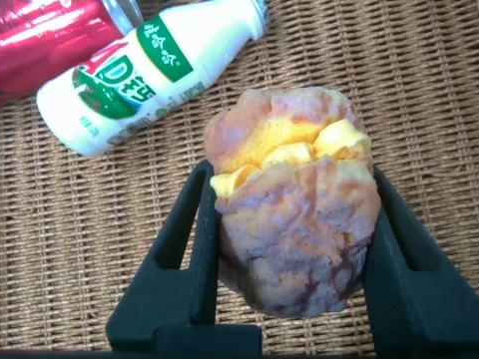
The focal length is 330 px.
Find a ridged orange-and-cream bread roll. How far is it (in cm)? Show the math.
Pixel: (287, 143)
Edges: (283, 90), (309, 316)
Apparent size = √((309 − 283)² + (316 − 90)²) = 227 px
True size ≈ 7.8 cm
Depth = focal length × true size ÷ apparent size = 330 × 7.8 ÷ 227 = 11.3 cm
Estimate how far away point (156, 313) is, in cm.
7.8
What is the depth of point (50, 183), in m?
0.235
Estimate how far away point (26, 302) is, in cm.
22.2
